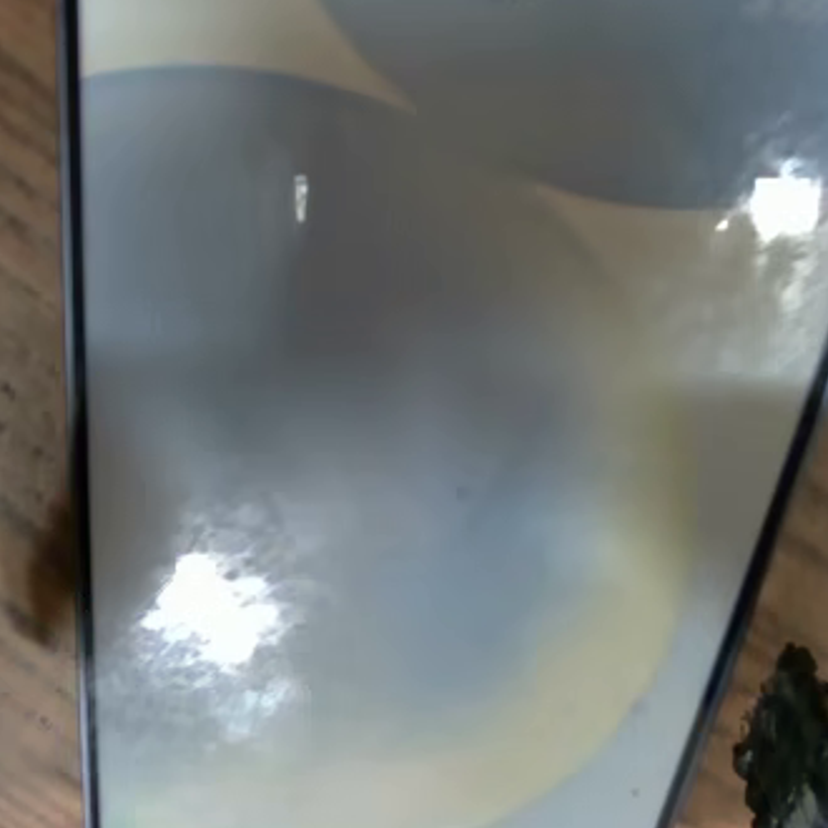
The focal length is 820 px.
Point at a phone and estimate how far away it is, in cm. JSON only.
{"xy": [480, 204], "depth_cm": 7.9}
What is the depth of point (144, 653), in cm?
10.1
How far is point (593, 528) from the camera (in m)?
0.091
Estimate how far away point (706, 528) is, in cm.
9.3
